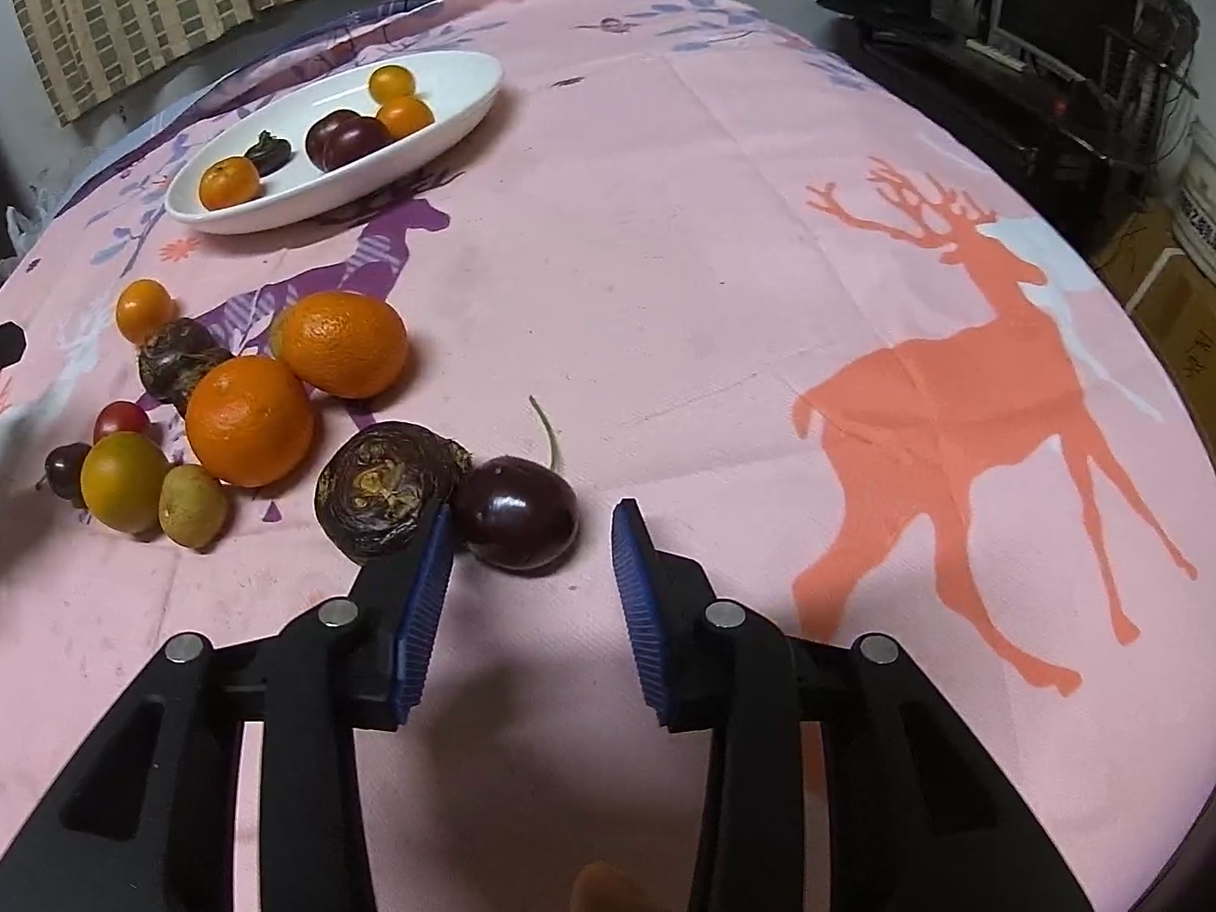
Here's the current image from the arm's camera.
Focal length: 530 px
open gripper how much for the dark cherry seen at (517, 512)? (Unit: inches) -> Roughly 1.2 inches.
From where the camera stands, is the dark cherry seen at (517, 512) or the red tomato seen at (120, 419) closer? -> The dark cherry.
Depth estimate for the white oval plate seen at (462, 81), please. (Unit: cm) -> Roughly 35.3 centimetres.
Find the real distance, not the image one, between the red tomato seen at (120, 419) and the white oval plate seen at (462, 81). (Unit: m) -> Roughly 0.327 metres.
